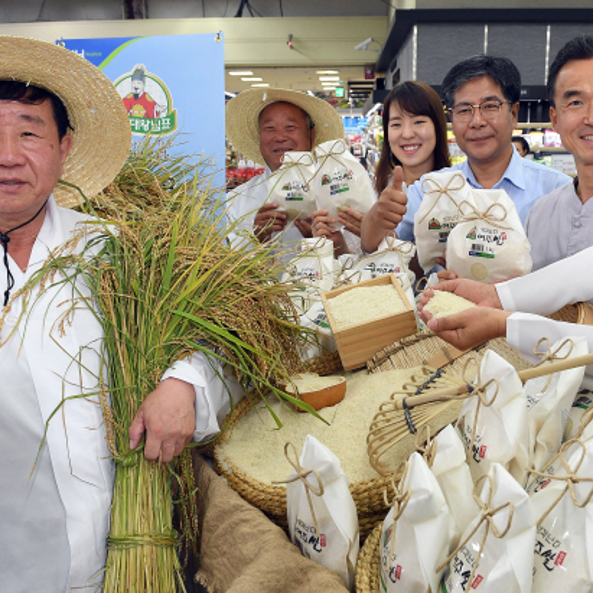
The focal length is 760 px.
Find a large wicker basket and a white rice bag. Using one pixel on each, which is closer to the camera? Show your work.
Large wicker basket: at (279, 494), depth: about 158.1 cm
White rice bag: at (495, 420), depth: about 137.3 cm
Compare the depths: 137.3 < 158.1
Answer: white rice bag
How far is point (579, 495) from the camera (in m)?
1.199
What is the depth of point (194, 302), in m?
1.794
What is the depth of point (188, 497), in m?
1.771
